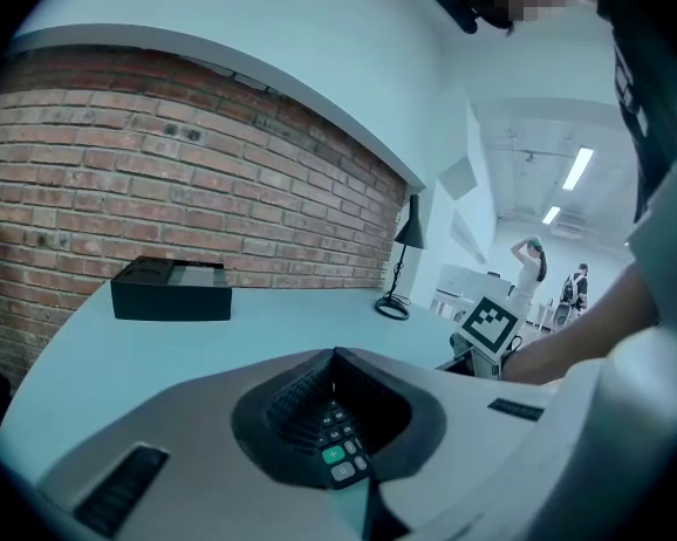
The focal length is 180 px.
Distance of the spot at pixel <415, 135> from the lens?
28.6 inches.
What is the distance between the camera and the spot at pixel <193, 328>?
11.1 inches.
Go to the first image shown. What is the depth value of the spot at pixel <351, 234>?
31.7 inches.
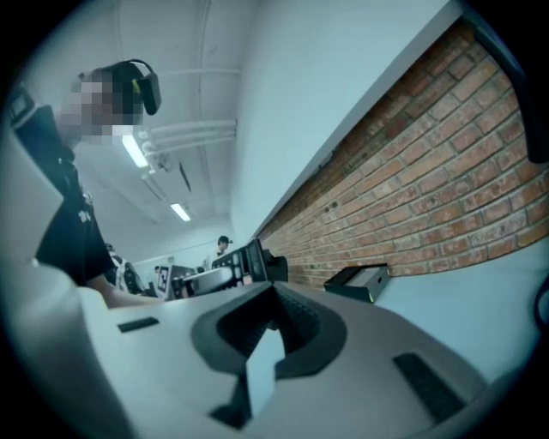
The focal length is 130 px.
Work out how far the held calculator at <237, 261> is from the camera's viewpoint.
7.6 inches.
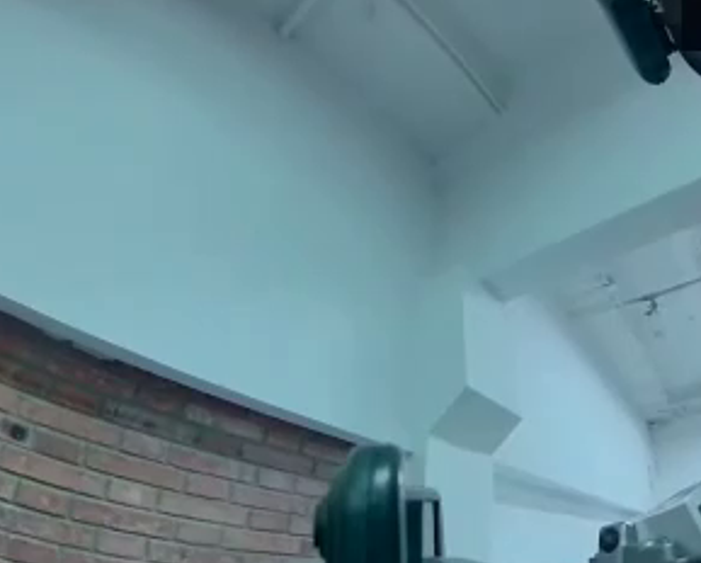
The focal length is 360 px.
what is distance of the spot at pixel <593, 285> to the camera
105.4 inches.
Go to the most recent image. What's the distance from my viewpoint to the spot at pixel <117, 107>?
37.3 inches.
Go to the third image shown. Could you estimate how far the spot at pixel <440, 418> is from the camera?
42.8 inches.
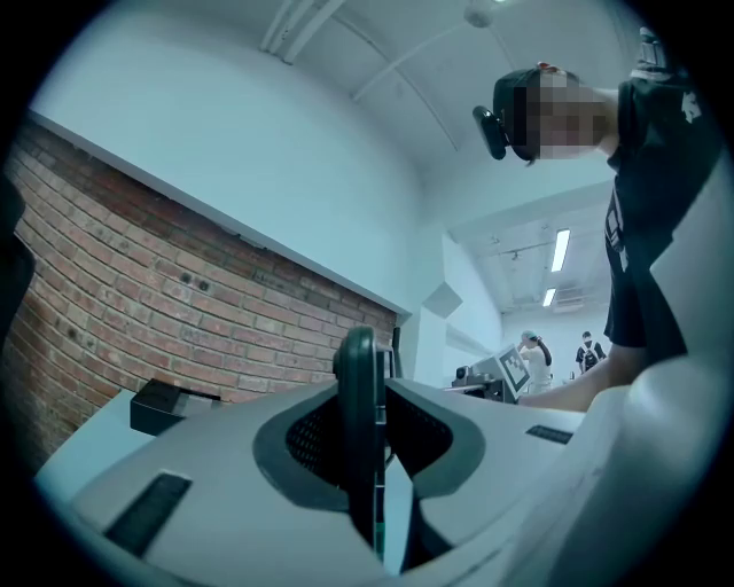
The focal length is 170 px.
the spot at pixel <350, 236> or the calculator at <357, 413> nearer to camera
The calculator at <357, 413>.
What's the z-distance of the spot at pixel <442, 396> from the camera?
3.0 inches.
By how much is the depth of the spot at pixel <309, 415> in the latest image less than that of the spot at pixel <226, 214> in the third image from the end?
186.5 inches.
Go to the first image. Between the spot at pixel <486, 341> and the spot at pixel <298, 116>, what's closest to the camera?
The spot at pixel <486, 341>.
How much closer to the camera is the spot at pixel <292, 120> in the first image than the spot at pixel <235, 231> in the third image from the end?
144.6 inches.
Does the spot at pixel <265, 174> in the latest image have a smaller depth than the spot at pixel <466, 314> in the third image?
Yes.
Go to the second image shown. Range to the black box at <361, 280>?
17.4 inches.
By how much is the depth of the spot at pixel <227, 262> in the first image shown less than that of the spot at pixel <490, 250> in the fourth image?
86.8 inches.
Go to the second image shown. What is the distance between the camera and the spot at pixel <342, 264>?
27.6 inches.
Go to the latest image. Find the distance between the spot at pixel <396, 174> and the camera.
50.9 inches.
